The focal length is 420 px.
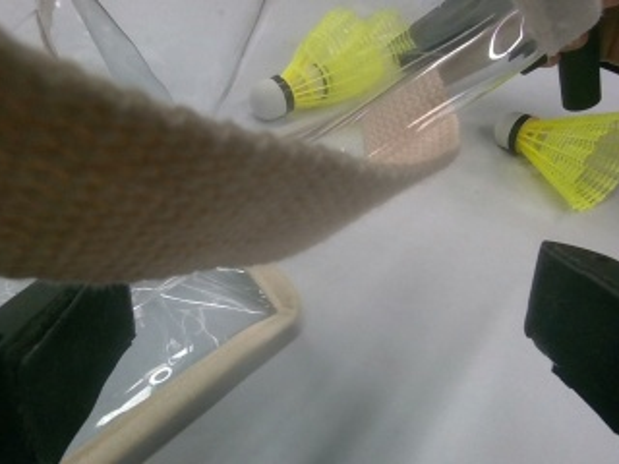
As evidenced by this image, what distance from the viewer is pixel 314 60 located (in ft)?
0.869

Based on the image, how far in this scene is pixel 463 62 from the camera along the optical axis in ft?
0.361

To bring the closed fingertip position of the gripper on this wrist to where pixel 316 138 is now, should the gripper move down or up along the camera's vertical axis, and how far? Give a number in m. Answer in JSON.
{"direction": "up", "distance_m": 0.067}

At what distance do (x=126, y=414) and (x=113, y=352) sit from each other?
54 mm

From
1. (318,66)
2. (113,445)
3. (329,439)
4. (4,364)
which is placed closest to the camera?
(4,364)

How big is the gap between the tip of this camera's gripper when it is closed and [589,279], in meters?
0.060

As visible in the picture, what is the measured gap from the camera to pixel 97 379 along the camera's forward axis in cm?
7.6

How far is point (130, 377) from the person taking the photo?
0.136 m

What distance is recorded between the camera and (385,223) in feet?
0.743

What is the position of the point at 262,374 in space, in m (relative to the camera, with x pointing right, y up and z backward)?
(-0.017, -0.052, -0.152)

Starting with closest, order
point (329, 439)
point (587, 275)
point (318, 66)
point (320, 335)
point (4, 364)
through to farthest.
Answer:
point (4, 364) → point (587, 275) → point (329, 439) → point (320, 335) → point (318, 66)

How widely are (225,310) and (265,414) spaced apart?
0.136 feet

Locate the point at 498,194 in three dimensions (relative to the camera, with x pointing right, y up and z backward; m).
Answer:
(0.118, 0.024, -0.270)

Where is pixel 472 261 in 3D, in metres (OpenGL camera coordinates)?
(0.084, -0.015, -0.221)

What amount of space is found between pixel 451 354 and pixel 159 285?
0.123m

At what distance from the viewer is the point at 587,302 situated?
0.074 meters

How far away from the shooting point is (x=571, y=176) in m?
0.268

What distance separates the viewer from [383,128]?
0.116 meters

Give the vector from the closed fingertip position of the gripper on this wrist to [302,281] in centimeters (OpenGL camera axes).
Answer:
(-0.7, -1.4, -7.2)

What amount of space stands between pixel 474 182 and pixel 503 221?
3.4cm

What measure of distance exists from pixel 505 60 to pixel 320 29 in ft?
0.635

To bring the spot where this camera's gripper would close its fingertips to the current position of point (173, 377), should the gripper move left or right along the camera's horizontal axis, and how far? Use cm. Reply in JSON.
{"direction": "left", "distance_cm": 4.8}

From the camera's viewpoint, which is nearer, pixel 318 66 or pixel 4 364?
pixel 4 364

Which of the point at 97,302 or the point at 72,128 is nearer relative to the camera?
the point at 72,128

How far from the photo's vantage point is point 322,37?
0.270 m

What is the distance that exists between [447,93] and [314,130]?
0.172m

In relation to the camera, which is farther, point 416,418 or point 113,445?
point 416,418
